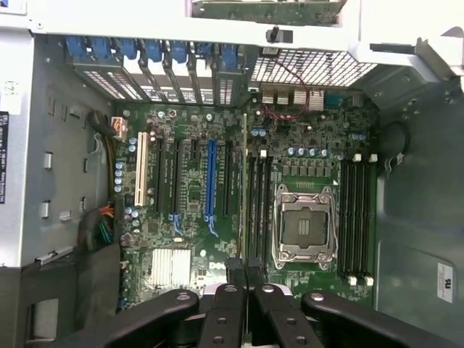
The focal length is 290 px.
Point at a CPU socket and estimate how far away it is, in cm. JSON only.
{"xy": [303, 224], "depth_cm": 34.7}
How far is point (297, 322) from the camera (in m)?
0.083
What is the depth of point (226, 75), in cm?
24.6
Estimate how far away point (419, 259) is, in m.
0.277
